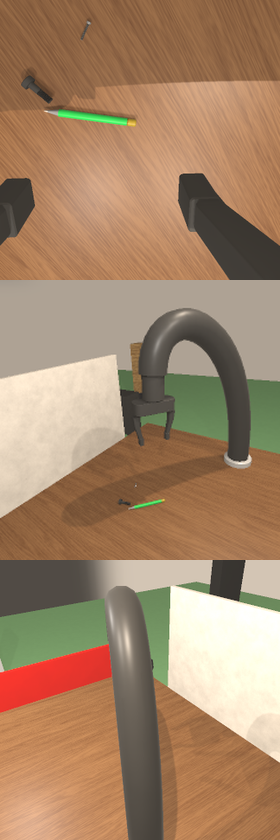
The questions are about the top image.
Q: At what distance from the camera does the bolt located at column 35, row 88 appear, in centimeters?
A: 26.7 cm from the camera.
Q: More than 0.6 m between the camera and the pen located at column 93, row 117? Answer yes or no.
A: No.
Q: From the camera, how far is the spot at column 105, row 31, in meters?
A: Looks like 0.260 m.
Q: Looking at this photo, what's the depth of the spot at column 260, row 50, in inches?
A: Maybe 10.7 in.
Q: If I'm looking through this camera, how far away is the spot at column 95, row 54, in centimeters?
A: I'd estimate 26.8 cm.
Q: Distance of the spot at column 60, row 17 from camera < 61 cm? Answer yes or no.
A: Yes.
